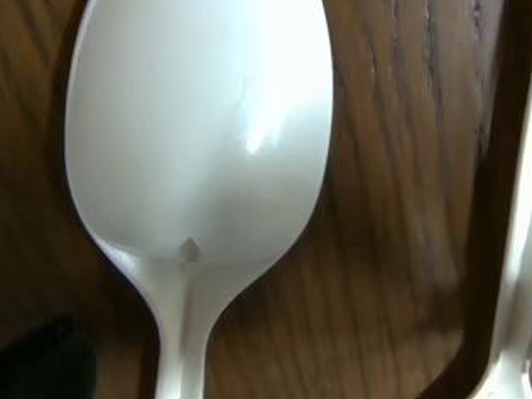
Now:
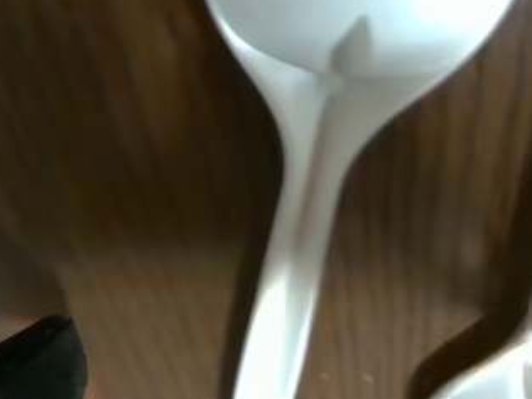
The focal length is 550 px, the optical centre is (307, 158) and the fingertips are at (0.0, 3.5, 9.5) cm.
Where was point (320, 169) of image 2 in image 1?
[189, 333]
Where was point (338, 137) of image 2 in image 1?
[202, 309]
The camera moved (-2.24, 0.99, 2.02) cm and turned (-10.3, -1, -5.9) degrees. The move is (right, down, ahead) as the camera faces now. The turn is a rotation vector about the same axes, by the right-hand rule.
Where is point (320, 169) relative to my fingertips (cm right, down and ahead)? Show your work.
Same point in image 1: (189, 333)
Lens distortion: small
With the camera's turn undone = (189, 333) rotated by (10.3, 1, 5.9) degrees = (192, 217)
Parallax in x = 192 - 320 = -128 px
Pixels from centre = 192 - 307 = -115 px
Depth = (focal length × move right - pixels from centre × move ahead) / parallax = (550 × (-2.24) - (-115) × 2.02) / (-128) = (-1232 - (-232.3)) / (-128) = -999.7 / (-128) = 7.8 cm
Right of the camera = (x - centre x) × depth / focal length = (320 - 307) × 7.8 / 550 = 0.2 cm
Down from the camera = (y - centre y) × depth / focal length = (169 - 158) × 7.8 / 550 = 0.2 cm
Offset = (right, down, depth) - fingertips = (0.2, 0.2, 7.8) - (0.0, 3.5, 9.5) = (0.2, -3.3, -1.7) cm
Would closing now pinch that exact spot? no
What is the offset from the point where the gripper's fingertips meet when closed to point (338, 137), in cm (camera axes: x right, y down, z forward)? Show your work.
Same point in image 1: (202, 309)
Lens distortion: small
With the camera's turn undone = (202, 309) rotated by (10.3, 1, 5.9) degrees = (205, 196)
Parallax in x = 205 - 338 = -133 px
Pixels from centre = 205 - 307 = -102 px
Depth = (focal length × move right - pixels from centre × move ahead) / parallax = (550 × (-2.24) - (-102) × 2.02) / (-133) = (-1232 - (-206.04)) / (-133) = -1025.96 / (-133) = 7.7 cm
Right of the camera = (x - centre x) × depth / focal length = (338 - 307) × 7.7 / 550 = 0.4 cm
Down from the camera = (y - centre y) × depth / focal length = (137 - 158) × 7.7 / 550 = -0.3 cm
Offset = (right, down, depth) - fingertips = (0.4, -0.3, 7.7) - (0.0, 3.5, 9.5) = (0.4, -3.8, -1.8) cm
Would closing now pinch that exact spot? no
